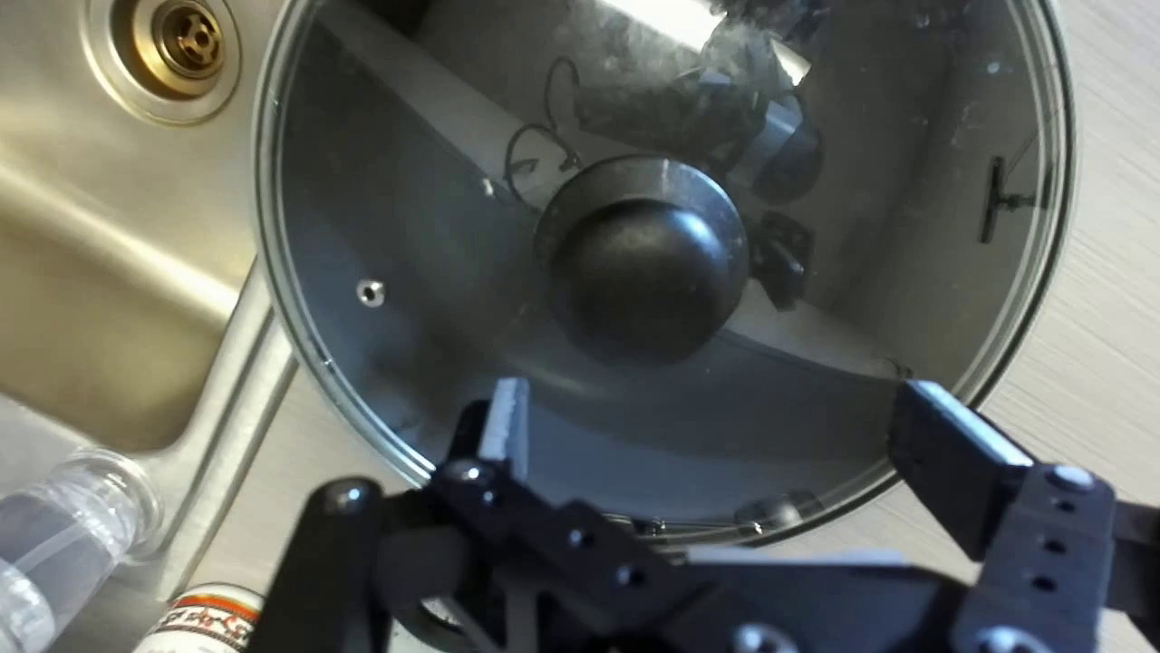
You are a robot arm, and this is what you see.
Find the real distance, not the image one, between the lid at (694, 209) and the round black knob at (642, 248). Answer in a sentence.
My estimate is 0.015 m.

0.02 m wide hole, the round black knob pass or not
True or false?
False

